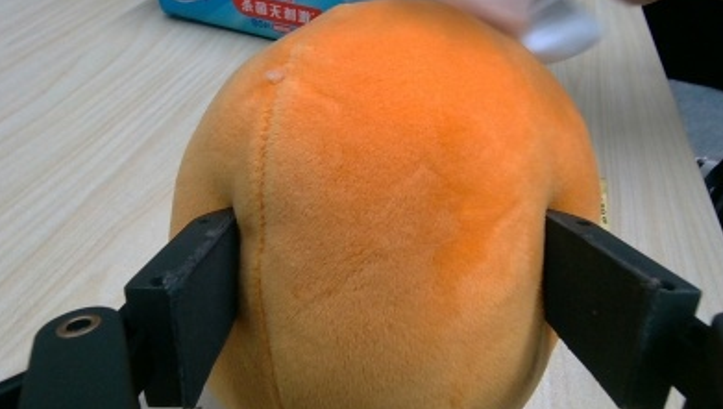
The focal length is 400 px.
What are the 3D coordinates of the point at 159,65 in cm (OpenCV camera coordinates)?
(-12.7, -8.7, 24.8)

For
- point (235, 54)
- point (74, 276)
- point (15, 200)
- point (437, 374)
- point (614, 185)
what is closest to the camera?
point (437, 374)

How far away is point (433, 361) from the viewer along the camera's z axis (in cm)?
7.0

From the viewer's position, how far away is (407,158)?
75 millimetres

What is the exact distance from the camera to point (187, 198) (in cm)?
9.2

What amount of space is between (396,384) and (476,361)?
0.015 meters

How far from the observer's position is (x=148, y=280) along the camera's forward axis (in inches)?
2.41

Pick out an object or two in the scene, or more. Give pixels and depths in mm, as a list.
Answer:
- orange plush toy [385, 213]: 74 mm

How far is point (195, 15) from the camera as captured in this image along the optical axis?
274 millimetres

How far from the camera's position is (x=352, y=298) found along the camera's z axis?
2.84 inches

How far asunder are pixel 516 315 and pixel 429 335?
0.019 meters

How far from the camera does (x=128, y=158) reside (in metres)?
0.195

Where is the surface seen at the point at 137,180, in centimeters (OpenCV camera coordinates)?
(-10.6, -1.1, 18.7)

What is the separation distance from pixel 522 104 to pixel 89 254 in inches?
6.61

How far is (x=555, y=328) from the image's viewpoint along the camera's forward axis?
0.272ft

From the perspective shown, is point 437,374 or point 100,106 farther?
point 100,106

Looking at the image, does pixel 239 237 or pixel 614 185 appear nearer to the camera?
pixel 239 237
